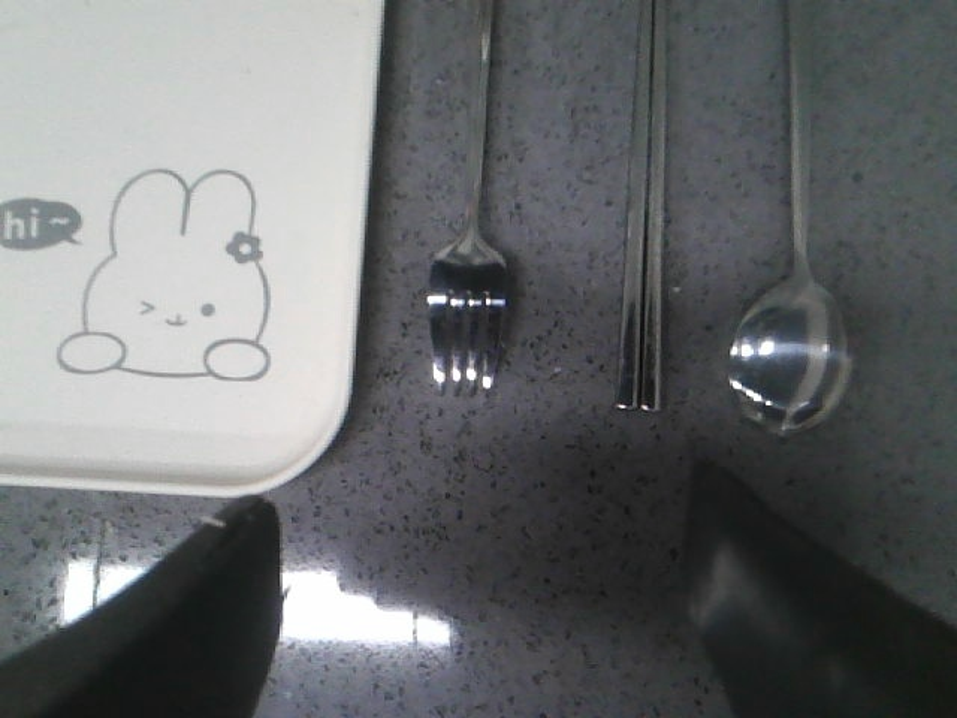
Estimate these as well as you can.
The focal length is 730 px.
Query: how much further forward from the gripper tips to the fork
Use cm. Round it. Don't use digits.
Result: thirteen centimetres
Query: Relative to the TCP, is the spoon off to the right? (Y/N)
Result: Y
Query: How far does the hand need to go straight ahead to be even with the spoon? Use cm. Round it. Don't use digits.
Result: twelve centimetres
